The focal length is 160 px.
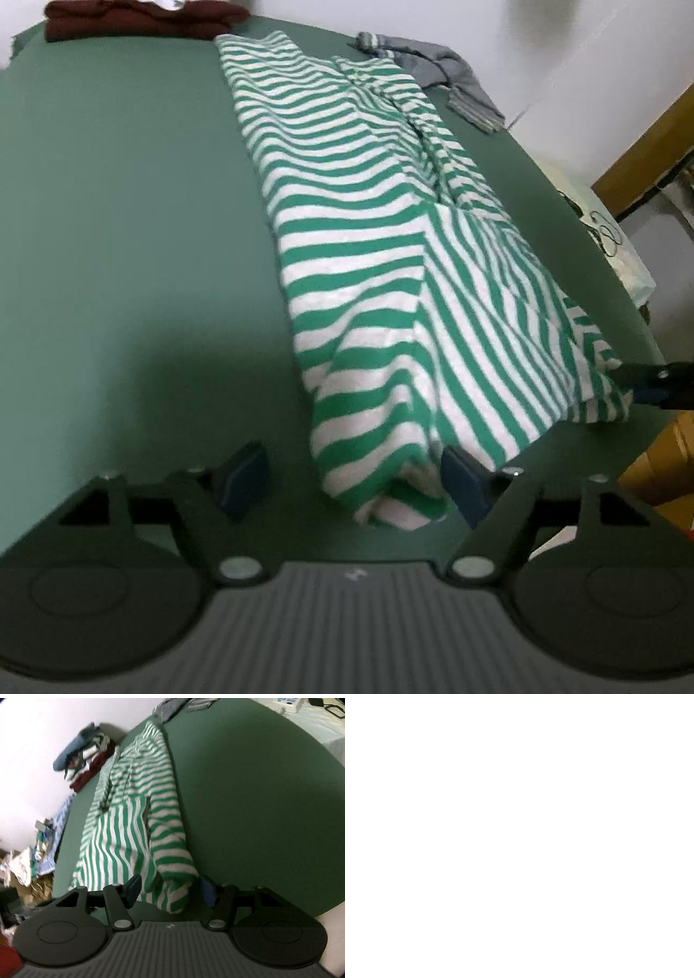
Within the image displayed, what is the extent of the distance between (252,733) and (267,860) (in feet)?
0.728

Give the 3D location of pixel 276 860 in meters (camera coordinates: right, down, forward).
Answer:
(0.106, 0.024, 0.134)

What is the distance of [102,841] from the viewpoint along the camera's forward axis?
257 mm

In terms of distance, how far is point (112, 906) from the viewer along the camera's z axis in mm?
67

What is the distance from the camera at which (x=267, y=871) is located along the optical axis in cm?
13.5

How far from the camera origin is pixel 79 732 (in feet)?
1.443

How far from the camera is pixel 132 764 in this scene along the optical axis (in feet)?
1.084

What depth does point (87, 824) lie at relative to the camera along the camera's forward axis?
1.201 feet

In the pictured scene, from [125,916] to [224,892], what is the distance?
0.177 ft

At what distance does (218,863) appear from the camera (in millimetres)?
170

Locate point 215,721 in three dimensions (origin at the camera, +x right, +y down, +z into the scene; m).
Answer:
(0.102, -0.262, 0.281)

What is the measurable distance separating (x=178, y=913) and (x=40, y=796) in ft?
3.866

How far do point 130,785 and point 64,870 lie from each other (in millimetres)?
348

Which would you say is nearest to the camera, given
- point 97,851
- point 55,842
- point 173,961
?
point 173,961

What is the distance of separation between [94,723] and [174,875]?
785 mm

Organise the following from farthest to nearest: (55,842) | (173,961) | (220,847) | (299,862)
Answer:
1. (55,842)
2. (220,847)
3. (299,862)
4. (173,961)

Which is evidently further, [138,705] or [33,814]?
[33,814]

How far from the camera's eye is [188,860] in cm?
17.1

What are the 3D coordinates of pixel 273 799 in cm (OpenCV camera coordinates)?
(12.1, -4.4, 15.6)

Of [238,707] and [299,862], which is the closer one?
[299,862]

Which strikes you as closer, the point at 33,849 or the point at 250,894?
the point at 250,894

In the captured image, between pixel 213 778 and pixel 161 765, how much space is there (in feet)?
0.388

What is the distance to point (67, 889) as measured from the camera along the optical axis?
357 mm
